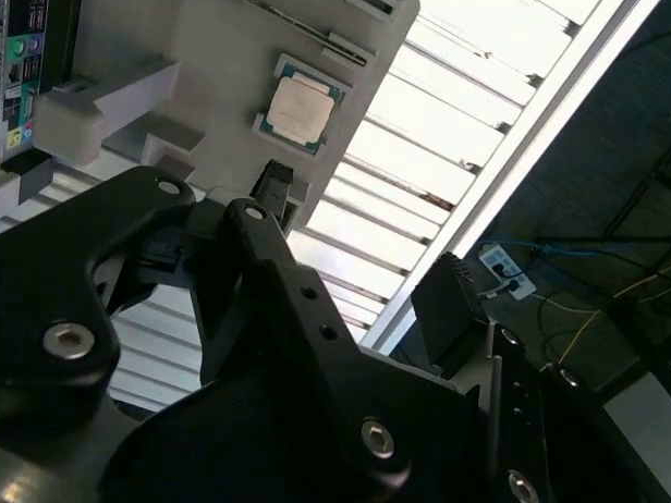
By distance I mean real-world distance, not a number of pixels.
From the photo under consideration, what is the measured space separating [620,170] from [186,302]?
1220 mm

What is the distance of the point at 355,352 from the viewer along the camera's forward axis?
0.078 m

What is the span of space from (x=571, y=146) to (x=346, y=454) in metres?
1.298

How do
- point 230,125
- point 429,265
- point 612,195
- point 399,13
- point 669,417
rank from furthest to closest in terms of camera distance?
1. point 669,417
2. point 612,195
3. point 429,265
4. point 230,125
5. point 399,13

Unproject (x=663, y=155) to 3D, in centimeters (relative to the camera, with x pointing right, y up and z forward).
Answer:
(88.8, 26.1, 115.2)

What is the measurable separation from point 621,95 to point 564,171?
224 mm

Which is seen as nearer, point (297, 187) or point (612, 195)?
point (297, 187)

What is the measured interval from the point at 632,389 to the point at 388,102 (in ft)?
5.667

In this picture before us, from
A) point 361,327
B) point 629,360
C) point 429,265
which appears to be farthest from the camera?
point 629,360

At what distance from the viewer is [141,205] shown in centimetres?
9.3

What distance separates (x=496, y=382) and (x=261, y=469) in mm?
56

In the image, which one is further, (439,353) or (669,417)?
(669,417)

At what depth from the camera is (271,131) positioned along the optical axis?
13.15 inches

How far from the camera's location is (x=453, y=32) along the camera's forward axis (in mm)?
308

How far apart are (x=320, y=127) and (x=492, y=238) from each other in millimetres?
1093

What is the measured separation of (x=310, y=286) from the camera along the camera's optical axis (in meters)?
0.089

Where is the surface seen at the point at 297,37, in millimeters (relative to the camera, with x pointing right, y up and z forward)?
(-27, 154, 307)

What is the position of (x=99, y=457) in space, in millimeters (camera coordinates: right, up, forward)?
(-31, -27, 56)

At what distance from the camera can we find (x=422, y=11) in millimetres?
301

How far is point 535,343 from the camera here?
1538 millimetres

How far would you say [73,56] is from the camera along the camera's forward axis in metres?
0.320

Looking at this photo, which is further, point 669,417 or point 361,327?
point 669,417

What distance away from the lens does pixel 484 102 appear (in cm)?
33.3
